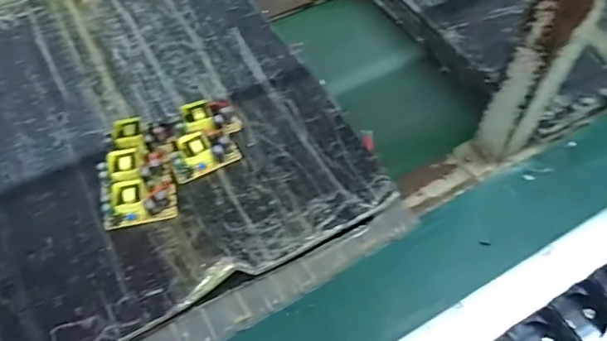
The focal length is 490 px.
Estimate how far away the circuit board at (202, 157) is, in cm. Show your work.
Edge pixels: (173, 173), (236, 145)
Real span ≈ 6.7 cm
Span in pixels = √((236 - 173)² + (173 - 145)²) = 69 px
Depth = focal length × real span / span in pixels = 490 × 6.7 / 69 = 47.6 cm
